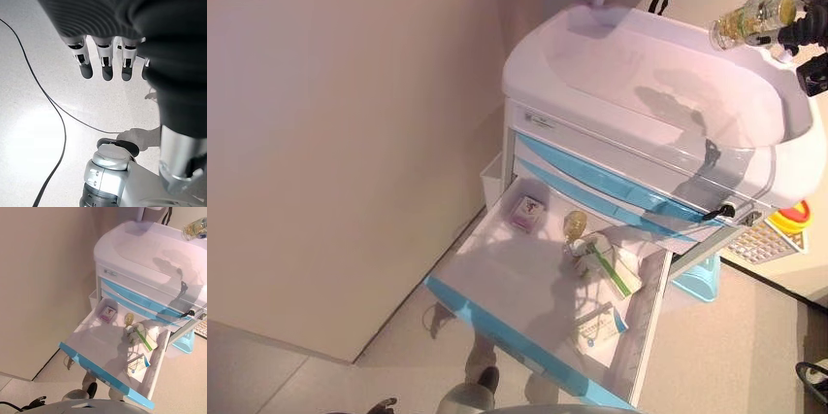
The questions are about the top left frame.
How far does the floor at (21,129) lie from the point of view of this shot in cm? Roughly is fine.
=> 62
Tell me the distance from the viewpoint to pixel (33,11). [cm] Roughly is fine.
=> 73
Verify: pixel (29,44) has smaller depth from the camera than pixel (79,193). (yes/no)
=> No
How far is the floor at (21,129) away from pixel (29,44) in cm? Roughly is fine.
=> 41
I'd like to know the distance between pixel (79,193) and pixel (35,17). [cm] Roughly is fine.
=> 86
